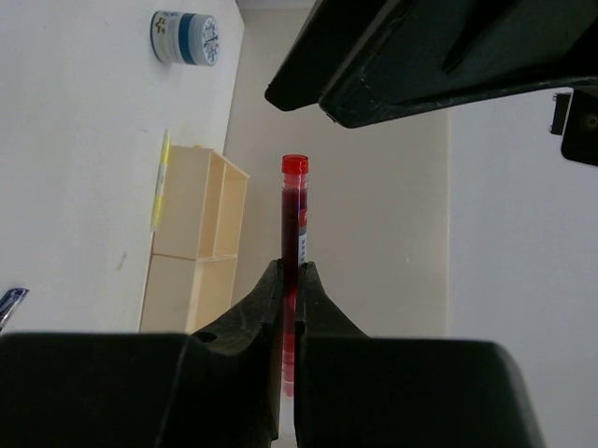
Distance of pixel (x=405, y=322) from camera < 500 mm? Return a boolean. False
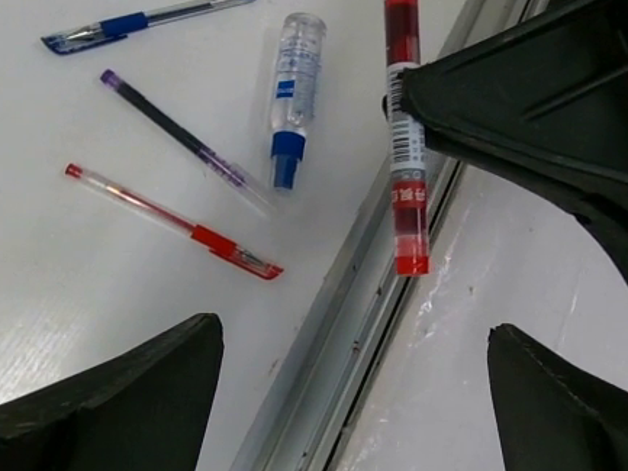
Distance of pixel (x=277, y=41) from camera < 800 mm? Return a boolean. True
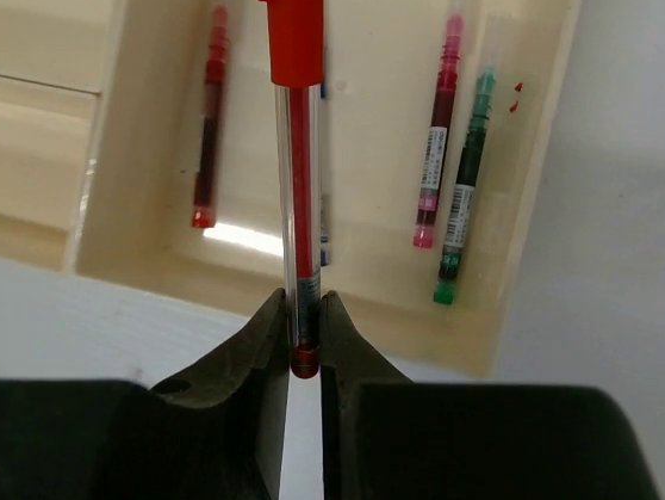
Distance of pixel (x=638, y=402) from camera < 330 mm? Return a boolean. True
